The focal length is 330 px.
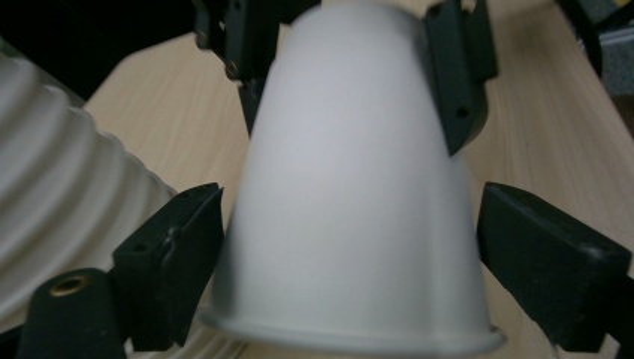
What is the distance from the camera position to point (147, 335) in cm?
6.8

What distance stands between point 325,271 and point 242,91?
3.88 inches

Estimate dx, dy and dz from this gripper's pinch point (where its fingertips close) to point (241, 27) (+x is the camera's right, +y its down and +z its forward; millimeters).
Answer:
(-39, -66, 11)

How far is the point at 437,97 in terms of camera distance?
83 millimetres

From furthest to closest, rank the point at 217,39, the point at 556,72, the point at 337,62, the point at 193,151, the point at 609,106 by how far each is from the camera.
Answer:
the point at 193,151 > the point at 556,72 > the point at 609,106 > the point at 217,39 > the point at 337,62

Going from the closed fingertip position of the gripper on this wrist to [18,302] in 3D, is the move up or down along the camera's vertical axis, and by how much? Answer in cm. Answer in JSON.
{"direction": "down", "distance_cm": 2.9}

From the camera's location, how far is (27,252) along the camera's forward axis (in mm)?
94

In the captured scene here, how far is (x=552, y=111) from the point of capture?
203 millimetres

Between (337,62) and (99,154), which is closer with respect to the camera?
(337,62)

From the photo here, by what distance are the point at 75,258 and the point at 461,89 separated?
0.419 ft

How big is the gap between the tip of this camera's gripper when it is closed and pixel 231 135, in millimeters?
220

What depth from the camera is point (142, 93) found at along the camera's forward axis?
0.459m

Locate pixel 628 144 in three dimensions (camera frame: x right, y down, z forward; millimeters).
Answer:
(168, -19, 173)

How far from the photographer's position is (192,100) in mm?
381

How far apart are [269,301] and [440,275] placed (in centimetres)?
3.5

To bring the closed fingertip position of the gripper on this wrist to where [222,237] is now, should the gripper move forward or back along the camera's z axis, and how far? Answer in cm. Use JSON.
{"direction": "back", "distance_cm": 2.4}

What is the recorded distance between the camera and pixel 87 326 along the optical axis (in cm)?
4.9

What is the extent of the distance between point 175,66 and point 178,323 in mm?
476

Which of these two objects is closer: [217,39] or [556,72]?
[217,39]

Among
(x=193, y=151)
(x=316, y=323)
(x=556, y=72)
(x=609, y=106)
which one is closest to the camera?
(x=316, y=323)

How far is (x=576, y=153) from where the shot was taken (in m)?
0.181

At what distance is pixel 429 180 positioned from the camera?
7.7cm

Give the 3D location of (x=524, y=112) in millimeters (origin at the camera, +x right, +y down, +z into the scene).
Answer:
(134, -43, 209)

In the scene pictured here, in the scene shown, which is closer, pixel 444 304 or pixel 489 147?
pixel 444 304

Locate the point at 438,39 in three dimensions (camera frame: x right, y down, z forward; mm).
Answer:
(34, -39, 90)

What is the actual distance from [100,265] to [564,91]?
0.882 ft

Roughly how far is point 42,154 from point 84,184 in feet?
0.048
